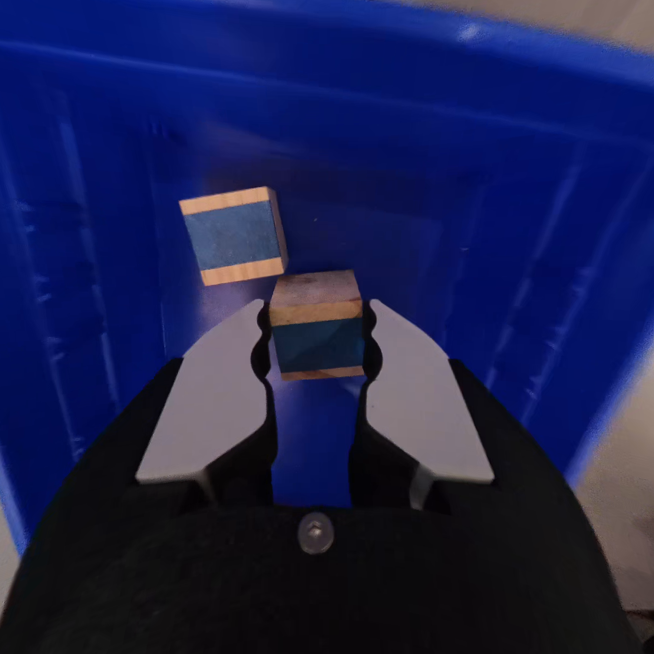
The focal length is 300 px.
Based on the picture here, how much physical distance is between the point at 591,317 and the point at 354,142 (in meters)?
0.115

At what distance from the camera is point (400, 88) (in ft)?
0.274

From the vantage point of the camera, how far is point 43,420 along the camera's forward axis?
0.110m

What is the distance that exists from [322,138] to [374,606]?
0.148 meters

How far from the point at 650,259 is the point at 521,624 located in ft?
0.359

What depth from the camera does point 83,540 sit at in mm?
51

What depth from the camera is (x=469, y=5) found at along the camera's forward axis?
0.463ft

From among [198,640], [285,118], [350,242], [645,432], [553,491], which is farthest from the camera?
[645,432]

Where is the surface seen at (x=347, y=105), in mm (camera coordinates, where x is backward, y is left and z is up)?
(-96, -6, 72)

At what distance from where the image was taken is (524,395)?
136 millimetres

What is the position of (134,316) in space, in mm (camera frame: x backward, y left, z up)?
(-157, 103, 6)

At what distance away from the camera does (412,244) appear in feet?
0.587

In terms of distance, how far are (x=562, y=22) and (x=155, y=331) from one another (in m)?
0.267

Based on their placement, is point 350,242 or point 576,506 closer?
point 576,506

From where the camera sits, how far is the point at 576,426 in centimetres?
11.4

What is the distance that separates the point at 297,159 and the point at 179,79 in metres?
0.075

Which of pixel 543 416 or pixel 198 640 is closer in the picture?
pixel 198 640

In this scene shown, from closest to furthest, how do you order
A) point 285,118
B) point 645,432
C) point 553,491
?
point 553,491, point 285,118, point 645,432

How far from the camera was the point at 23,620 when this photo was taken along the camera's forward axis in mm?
42

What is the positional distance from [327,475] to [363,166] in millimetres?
222

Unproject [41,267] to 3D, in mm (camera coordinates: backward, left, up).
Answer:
(-101, 100, 21)

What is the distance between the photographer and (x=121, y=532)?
0.052 metres

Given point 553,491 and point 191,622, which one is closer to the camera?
point 191,622
